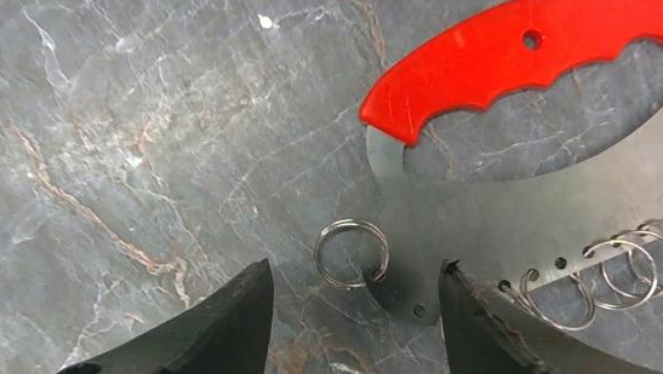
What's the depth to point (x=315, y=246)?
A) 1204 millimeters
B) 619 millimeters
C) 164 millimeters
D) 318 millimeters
C

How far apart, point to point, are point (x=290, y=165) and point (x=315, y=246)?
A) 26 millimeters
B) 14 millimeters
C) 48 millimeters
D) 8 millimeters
A

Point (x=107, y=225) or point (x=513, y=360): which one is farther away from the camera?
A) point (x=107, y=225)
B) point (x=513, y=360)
A

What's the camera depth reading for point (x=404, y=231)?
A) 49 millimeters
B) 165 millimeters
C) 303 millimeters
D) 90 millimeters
B

